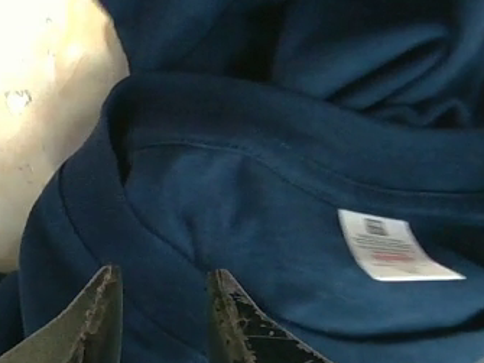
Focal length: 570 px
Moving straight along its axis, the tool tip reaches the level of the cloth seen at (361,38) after 2.8 inches.
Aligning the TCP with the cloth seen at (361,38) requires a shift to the right.
